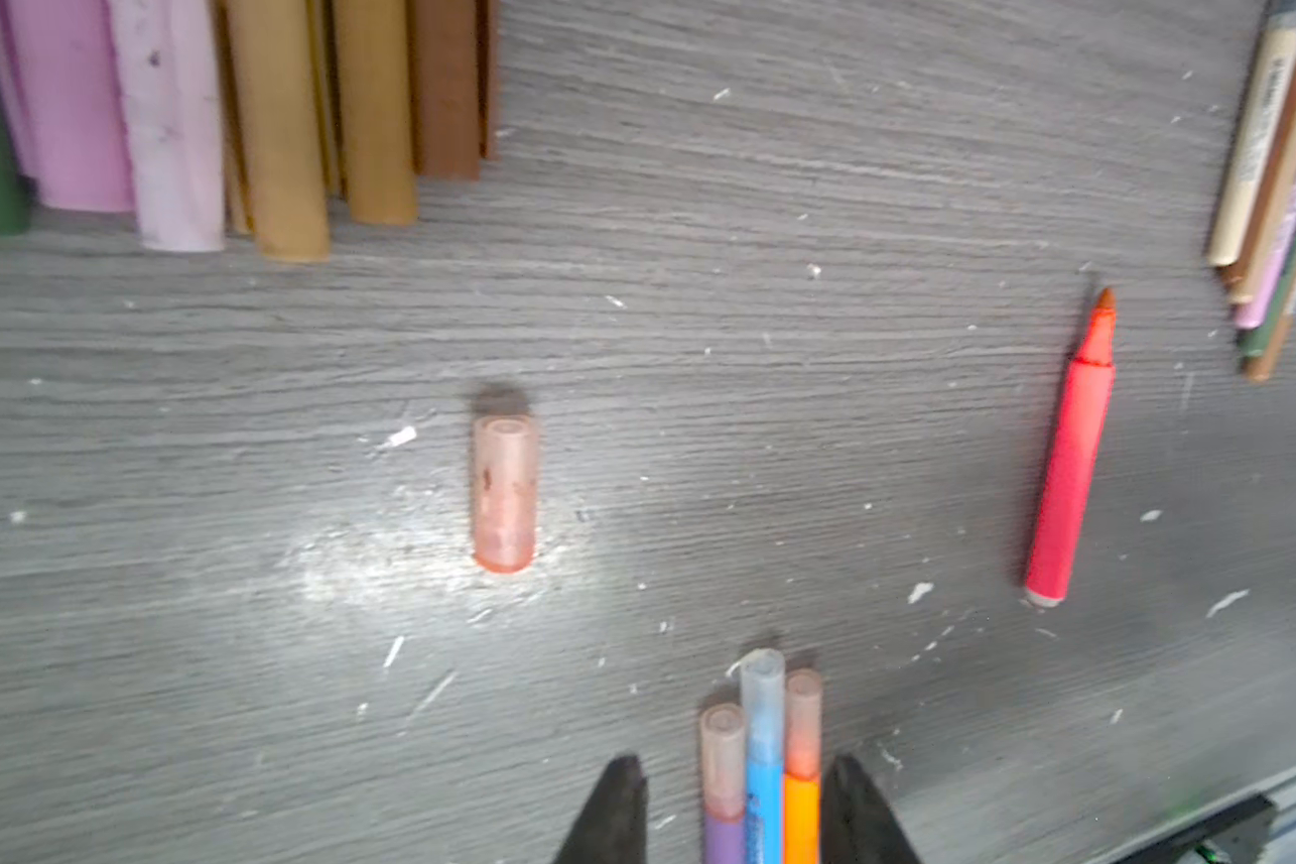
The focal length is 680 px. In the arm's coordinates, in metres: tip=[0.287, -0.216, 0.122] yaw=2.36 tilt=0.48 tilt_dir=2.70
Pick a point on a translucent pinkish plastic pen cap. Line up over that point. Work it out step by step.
Translucent pinkish plastic pen cap: pixel (506, 435)
Spot straight below the gripper: (549, 500)
Offset right in the image ≈ -0.011 m
Offset up in the image ≈ 0.023 m
Image right, in the arm's axes = (cos(yaw), sin(yaw)) = (cos(2.36), sin(2.36)) = (-0.710, 0.704)
Image up, in the arm's axes = (-sin(yaw), cos(yaw)) = (-0.704, -0.710)
Move = offset right × image right + offset up × image up = -0.011 × (-0.710, 0.704) + 0.023 × (-0.704, -0.710) = (-0.008, -0.024) m
New position = tip + move = (0.287, -0.216) + (-0.008, -0.024) = (0.279, -0.240) m
Length of the move = √((-0.008)² + (-0.024)²) = 0.025 m
Already lined up (within 0.02 m)? 0.025 ≥ 0.02, so no
